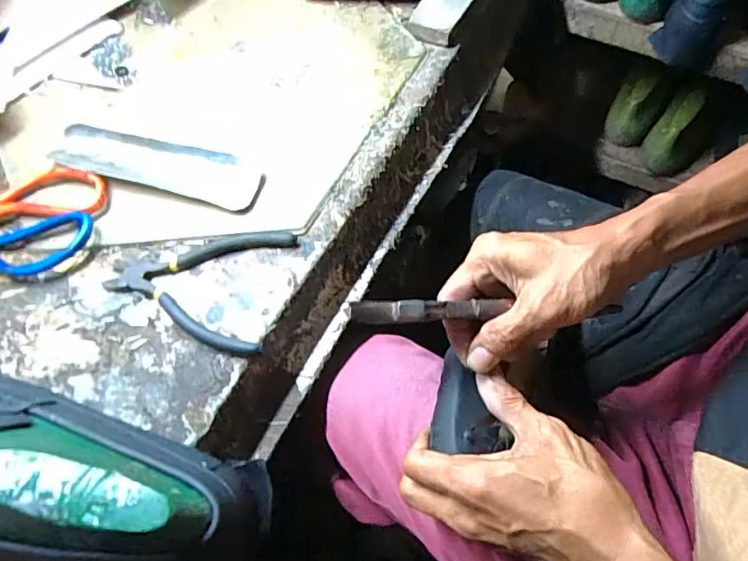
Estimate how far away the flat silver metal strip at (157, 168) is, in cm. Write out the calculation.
Edges: (63, 136), (261, 190)
True size across the view ~ 18.4 cm
Size in the image = sqrt((261 - 63)**2 + (190 - 136)**2) = 205 px
Focal length ~ 510 px
Distance = focal length * true size / size in the image = 510 * 18.4 / 205 = 45.8 cm
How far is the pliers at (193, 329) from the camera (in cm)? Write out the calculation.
Edges: (105, 288), (298, 238)
True size across the view ~ 16.1 cm
Size in the image = sqrt((298 - 105)**2 + (288 - 238)**2) = 199 px
Distance = focal length * true size / size in the image = 510 * 16.1 / 199 = 41.3 cm
